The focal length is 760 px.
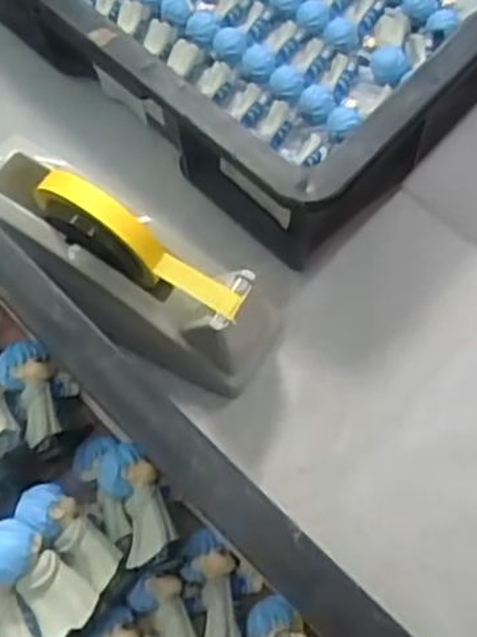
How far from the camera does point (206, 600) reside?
0.382 m

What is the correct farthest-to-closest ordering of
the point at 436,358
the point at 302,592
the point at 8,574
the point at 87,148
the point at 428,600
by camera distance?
the point at 87,148, the point at 436,358, the point at 428,600, the point at 8,574, the point at 302,592

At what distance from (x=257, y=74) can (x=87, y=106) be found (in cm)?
15.1

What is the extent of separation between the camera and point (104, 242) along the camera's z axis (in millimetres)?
466

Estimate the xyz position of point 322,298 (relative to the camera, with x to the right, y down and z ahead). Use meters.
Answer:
(0.060, -0.016, 0.548)

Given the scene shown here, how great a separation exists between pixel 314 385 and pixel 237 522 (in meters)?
0.243

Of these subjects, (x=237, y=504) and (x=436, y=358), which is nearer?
(x=237, y=504)

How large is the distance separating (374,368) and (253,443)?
0.322ft

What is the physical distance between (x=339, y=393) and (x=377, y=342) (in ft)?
0.150

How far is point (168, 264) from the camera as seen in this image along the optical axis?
472 millimetres

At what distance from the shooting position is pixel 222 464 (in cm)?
30.6

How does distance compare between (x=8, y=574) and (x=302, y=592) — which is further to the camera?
(x=8, y=574)

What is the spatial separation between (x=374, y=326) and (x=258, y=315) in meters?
0.085

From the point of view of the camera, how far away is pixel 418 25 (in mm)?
576

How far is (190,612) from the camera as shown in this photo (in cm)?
38.9

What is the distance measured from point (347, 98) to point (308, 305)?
0.161m

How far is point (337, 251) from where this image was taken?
0.554 m

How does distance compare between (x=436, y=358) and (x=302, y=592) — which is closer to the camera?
(x=302, y=592)

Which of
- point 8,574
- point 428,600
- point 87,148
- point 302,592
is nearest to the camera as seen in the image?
point 302,592

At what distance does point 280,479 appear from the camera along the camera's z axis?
0.518 meters

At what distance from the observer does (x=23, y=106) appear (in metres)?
0.620

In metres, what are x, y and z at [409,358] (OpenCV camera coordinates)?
(0.119, 0.025, 0.540)

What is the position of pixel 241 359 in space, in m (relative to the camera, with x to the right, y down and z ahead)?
(0.002, 0.025, 0.516)
